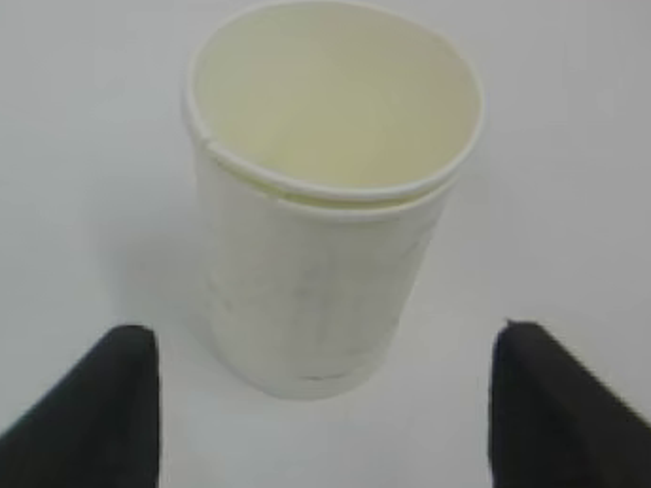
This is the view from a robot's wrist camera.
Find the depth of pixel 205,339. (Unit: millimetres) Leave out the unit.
271
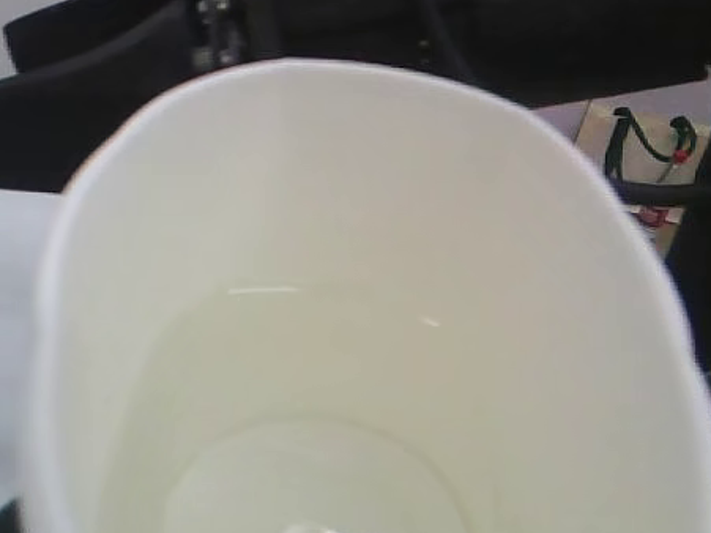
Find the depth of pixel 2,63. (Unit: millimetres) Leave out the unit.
1088
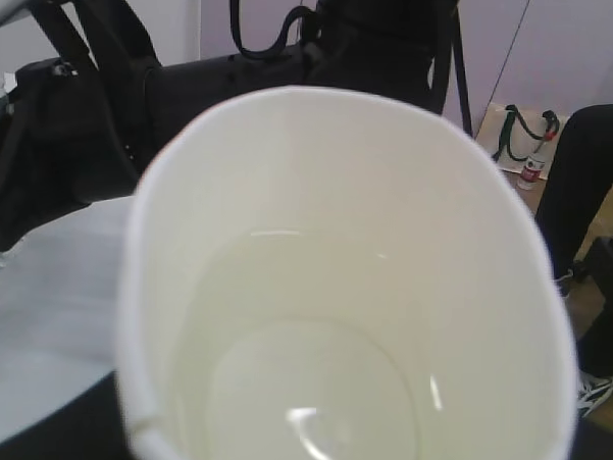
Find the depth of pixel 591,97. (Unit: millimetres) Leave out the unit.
1811
